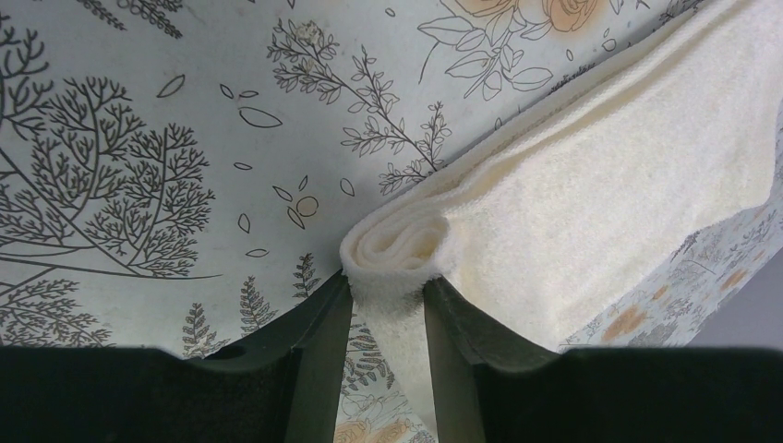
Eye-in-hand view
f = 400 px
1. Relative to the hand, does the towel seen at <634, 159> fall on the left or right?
Confirmed: right.
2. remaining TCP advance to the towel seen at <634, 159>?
Something like 6.0cm.
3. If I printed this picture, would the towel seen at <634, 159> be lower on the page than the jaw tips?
No.
